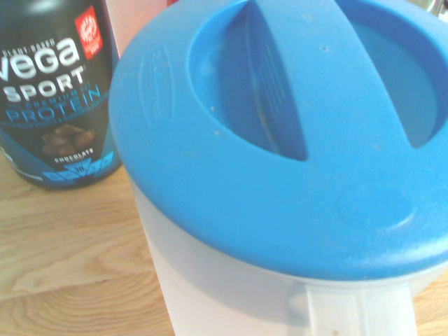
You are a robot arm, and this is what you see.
Hey, which is nearer the camera, point (23, 244) or the tub at (56, 91)?
=> the tub at (56, 91)
I'd like the distance from the camera to point (61, 57). (Unit: centimeters) Roughly is fine.
=> about 30 cm
How far is point (98, 255) from where the picture was taken (centimeters)? Roughly is fine.
=> about 38 cm
Point (146, 295) and point (56, 59): which is further from the camera?
=> point (146, 295)
Which is further into the scene, point (91, 102) or point (19, 66)?
=> point (91, 102)
Calculate the distance from the tub at (56, 91) to point (91, 102). (Unit: centimeters) Roughly is fine.
=> about 3 cm
